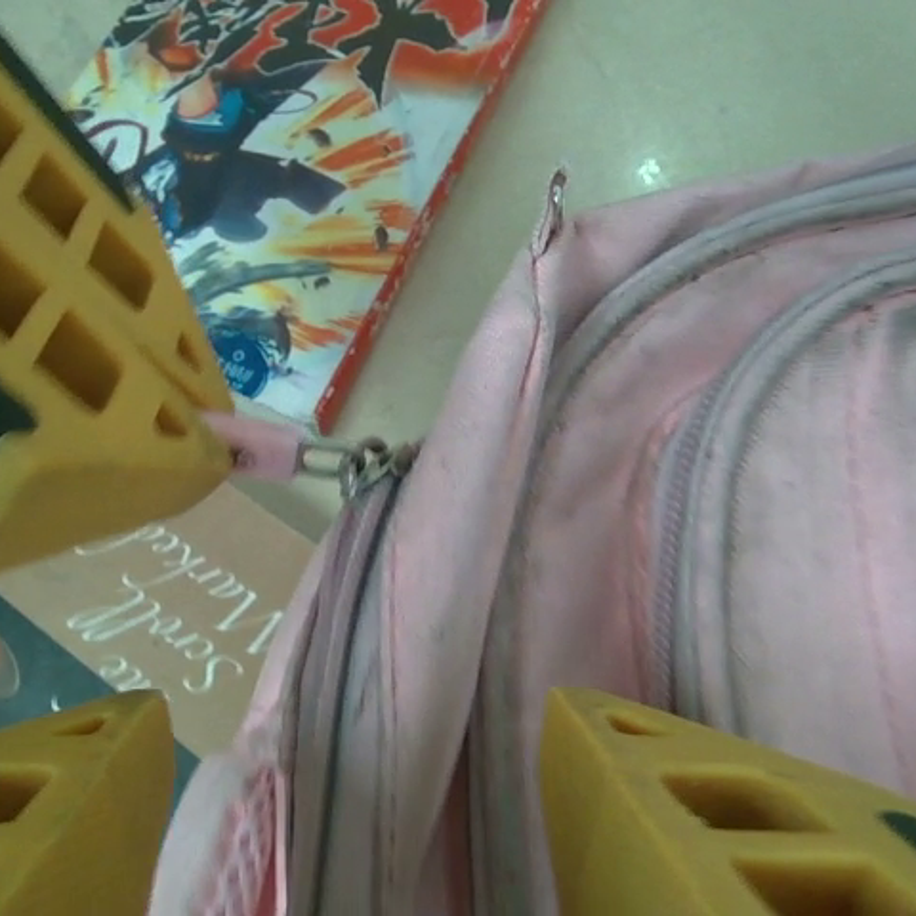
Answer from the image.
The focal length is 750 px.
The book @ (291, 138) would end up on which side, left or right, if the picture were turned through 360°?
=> left
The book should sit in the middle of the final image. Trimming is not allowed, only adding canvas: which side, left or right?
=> left
